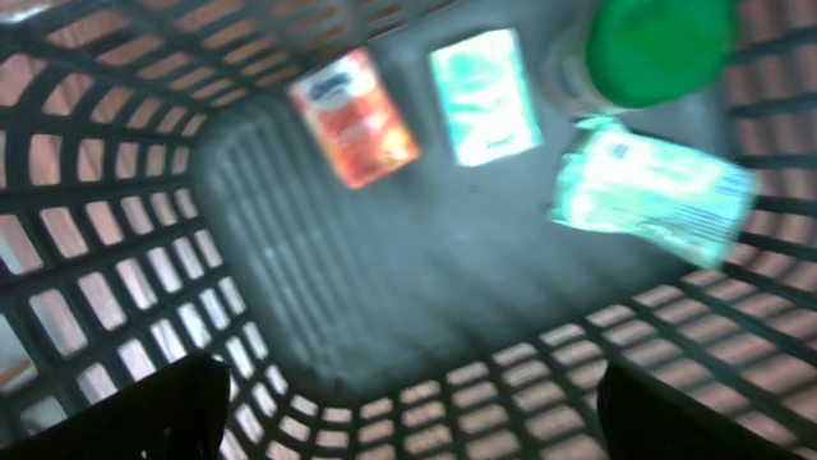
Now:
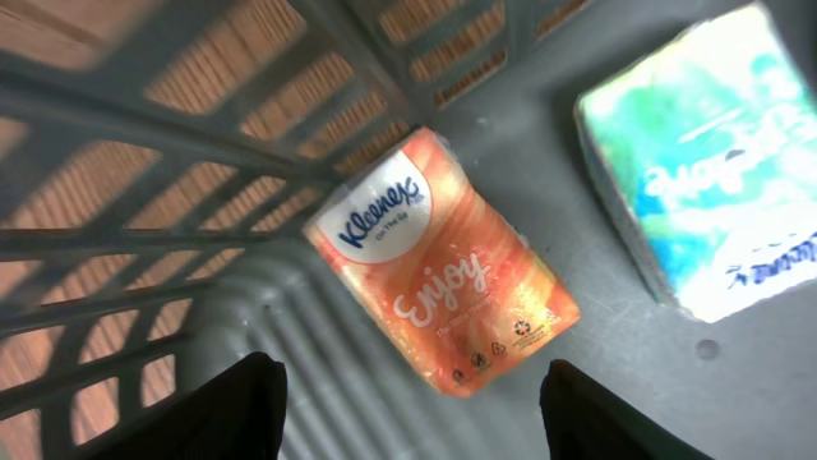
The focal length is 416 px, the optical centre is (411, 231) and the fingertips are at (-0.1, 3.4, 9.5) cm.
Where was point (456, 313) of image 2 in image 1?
[359, 144]
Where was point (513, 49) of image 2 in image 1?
[412, 18]
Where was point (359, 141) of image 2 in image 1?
[328, 46]
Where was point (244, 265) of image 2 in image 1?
[239, 105]
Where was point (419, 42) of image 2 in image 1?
[370, 7]
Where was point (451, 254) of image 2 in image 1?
[362, 114]
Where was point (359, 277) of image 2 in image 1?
[315, 116]
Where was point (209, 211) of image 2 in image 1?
[242, 59]
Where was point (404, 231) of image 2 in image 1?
[340, 98]
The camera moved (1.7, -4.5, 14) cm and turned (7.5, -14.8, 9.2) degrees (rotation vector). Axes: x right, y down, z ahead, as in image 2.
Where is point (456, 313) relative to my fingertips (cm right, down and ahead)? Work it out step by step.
Match in image 1: (359, 144)
Lens distortion: small
Without the rotation = (359, 144) rotated by (-7.5, 14.8, -9.2) degrees = (458, 200)
Disparity in y = 200 - 313 = -113 px
Pixels from centre = 200 - 231 = -31 px
Depth = (focal length * move down - pixels from centre * move ahead) / disparity = (416 * (-4.5) - (-31) * 14) / (-113) = (-1872 - (-434)) / (-113) = -1438 / (-113) = 12.7 cm
Right of the camera = (x - centre x) * depth / focal length = (456 - 411) * 12.7 / 416 = 1.4 cm
Down from the camera = (y - centre y) * depth / focal length = (313 - 231) * 12.7 / 416 = 2.5 cm
From the fingertips = (right, down, depth) - fingertips = (1.4, 2.5, 12.7) - (-0.1, 3.4, 9.5) = (1.5, -0.9, 3.2) cm
Would the fingertips close on that exact spot? no
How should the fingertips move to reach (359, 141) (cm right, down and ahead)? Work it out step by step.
Match in image 1: (328, 46)
Lens distortion: small
Without the rotation = (328, 46) rotated by (-7.5, 14.8, -9.2) degrees = (415, 118)
Disparity in x = 415 - 359 = 56 px
Pixels from centre = 415 - 411 = 4 px
Depth = (focal length * move right - pixels from centre * move ahead) / disparity = (416 * 1.7 - 4 * 14) / 56 = (707.2 - 56) / 56 = 651.2 / 56 = 11.6 cm
Right of the camera = (x - centre x) * depth / focal length = (359 - 411) * 11.6 / 416 = -1.4 cm
Down from the camera = (y - centre y) * depth / focal length = (141 - 231) * 11.6 / 416 = -2.5 cm
From the fingertips = (right, down, depth) - fingertips = (-1.4, -2.5, 11.6) - (-0.1, 3.4, 9.5) = (-1.3, -5.9, 2.1) cm
Would the fingertips close on that exact spot? no
